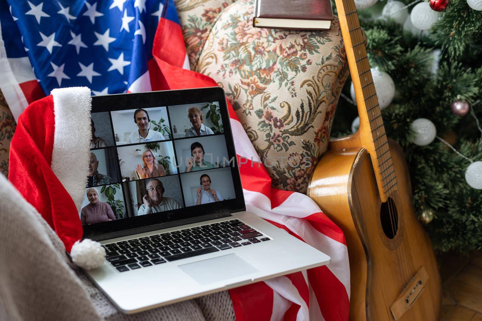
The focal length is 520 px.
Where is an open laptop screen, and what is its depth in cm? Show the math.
Position in the image: (158, 159)
Edge pixels: (85, 195), (229, 126)
Apparent size = sqrt((229 - 85)^2 + (195 - 126)^2) = 160 px
Physical size ≈ 28.5 cm
Distance from the camera = focal length * physical size / apparent size = 520 * 28.5 / 160 = 92.6 cm
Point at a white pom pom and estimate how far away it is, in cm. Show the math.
Position in the image: (88, 254)
Edge pixels: (70, 250), (105, 257)
Apparent size = sqrt((105 - 70)^2 + (257 - 250)^2) = 36 px
Physical size ≈ 5.2 cm
Distance from the camera = focal length * physical size / apparent size = 520 * 5.2 / 36 = 75.1 cm
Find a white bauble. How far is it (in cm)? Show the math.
Position in the image: (380, 88)
Edge pixels: (351, 86), (394, 89)
Apparent size = sqrt((394 - 351)^2 + (89 - 86)^2) = 43 px
Physical size ≈ 10.4 cm
Distance from the camera = focal length * physical size / apparent size = 520 * 10.4 / 43 = 125.8 cm
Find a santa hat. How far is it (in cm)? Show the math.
Position in the image: (57, 165)
Edge pixels: (51, 91), (76, 263)
Apparent size = sqrt((76 - 51)^2 + (263 - 91)^2) = 174 px
Physical size ≈ 28.5 cm
Distance from the camera = focal length * physical size / apparent size = 520 * 28.5 / 174 = 85.2 cm
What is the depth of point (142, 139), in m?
0.915
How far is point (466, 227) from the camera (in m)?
1.293
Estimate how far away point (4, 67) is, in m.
1.019
